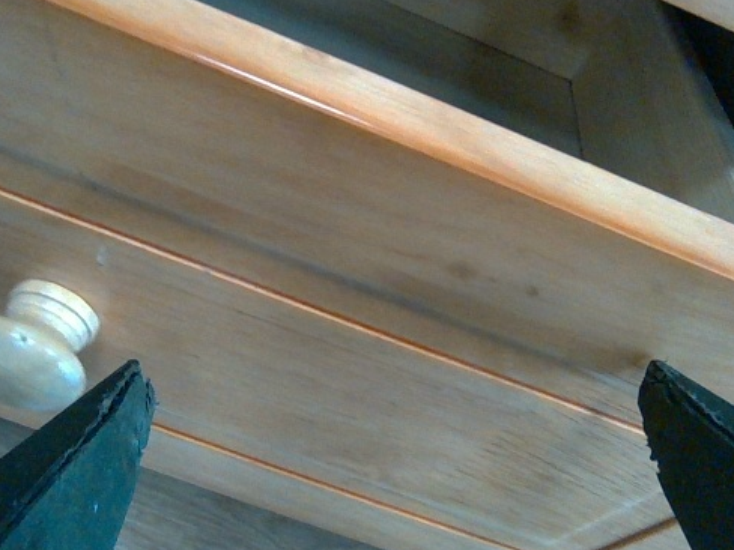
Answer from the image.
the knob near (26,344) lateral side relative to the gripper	left
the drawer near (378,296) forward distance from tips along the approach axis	0.005 m
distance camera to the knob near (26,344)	0.110 m
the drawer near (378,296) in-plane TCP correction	0.000 m left, 0.013 m up
